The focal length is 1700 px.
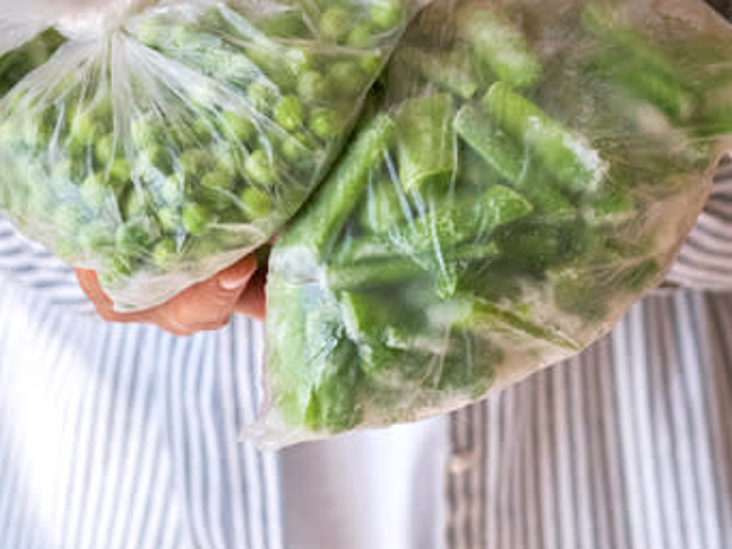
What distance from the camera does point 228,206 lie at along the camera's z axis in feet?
1.74

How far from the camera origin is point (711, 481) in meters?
0.75

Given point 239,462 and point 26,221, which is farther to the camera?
point 239,462

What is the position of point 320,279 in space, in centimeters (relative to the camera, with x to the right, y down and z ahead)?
(-1, 0, 53)

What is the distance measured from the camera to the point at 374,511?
733mm

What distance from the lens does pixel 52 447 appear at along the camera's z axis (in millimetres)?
778

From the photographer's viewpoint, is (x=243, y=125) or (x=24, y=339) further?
(x=24, y=339)

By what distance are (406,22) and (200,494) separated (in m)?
0.28

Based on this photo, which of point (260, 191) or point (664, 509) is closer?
point (260, 191)

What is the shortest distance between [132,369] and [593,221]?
293mm

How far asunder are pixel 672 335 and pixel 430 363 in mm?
252

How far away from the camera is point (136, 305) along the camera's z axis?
0.56 metres

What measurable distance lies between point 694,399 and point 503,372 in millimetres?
223

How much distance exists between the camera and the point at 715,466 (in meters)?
0.75

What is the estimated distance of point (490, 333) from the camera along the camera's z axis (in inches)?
21.1

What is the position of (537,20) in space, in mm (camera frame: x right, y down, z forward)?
(56, -83, 549)

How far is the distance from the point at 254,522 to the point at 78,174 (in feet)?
0.77

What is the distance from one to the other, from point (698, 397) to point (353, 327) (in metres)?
0.27

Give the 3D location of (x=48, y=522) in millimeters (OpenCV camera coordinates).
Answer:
(-145, 113, 788)

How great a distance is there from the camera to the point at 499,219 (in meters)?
0.52

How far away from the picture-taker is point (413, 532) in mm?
728
